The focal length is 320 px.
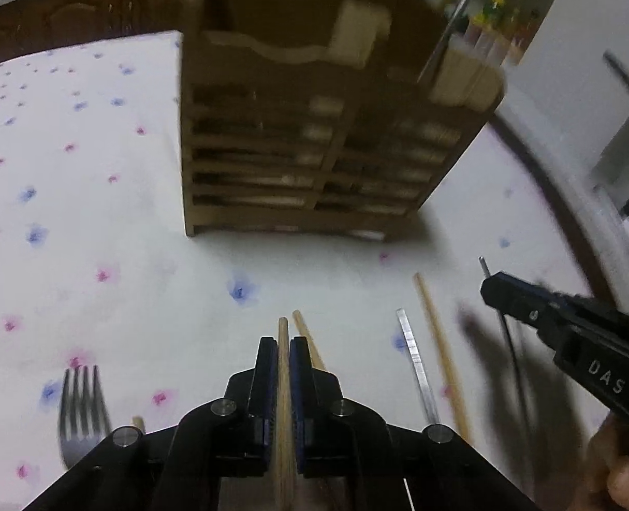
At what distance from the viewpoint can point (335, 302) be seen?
18.2cm

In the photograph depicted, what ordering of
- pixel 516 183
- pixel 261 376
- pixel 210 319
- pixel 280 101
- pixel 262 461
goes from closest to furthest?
pixel 262 461 → pixel 261 376 → pixel 280 101 → pixel 210 319 → pixel 516 183

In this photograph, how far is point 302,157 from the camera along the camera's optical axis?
14.6cm

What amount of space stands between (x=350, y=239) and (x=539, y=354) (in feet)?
0.641

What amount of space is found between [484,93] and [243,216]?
14.7 cm

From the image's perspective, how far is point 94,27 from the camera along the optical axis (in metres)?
0.663

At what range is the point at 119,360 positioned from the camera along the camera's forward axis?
126 mm

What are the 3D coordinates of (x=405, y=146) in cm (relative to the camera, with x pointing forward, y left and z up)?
(14.9, -4.6, 5.4)

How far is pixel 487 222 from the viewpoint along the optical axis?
11.07 inches

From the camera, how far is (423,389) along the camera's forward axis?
16.9 centimetres

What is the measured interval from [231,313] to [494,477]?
0.138 m

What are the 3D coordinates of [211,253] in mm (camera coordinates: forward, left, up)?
(173, 57, 1)

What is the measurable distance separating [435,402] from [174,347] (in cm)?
15.0

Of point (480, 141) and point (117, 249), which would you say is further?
point (480, 141)

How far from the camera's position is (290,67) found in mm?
104

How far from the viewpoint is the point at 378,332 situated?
0.180m
